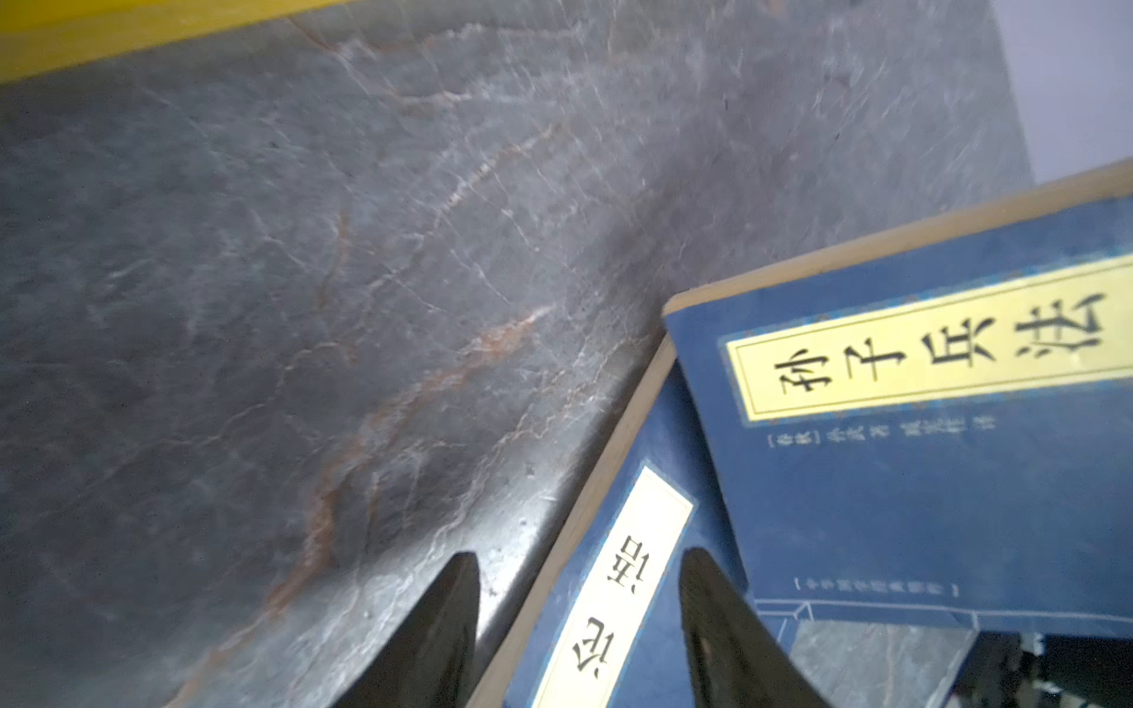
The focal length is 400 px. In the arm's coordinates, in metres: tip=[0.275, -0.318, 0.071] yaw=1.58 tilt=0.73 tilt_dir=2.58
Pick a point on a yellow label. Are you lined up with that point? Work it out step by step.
Yellow label: at (1036, 330)
Spot straight below the gripper: (503, 519)
Gap right in the image ≈ 0.102 m
Gap up in the image ≈ 0.054 m
Image right, in the arm's axes = (cos(yaw), sin(yaw)) = (cos(1.58), sin(1.58)) = (-0.009, 1.000)
Image up, in the arm's axes = (-sin(yaw), cos(yaw)) = (-1.000, -0.009)
Move = gap right × image right + gap up × image up = 0.102 × (-0.009, 1.000) + 0.054 × (-1.000, -0.009) = (-0.055, 0.102) m
New position = tip + move = (0.275, -0.318) + (-0.055, 0.102) = (0.220, -0.216) m
Length of the move = √((-0.055)² + 0.102²) = 0.116 m
Lined up (within 0.02 m)? 0.116 ≥ 0.02, so no
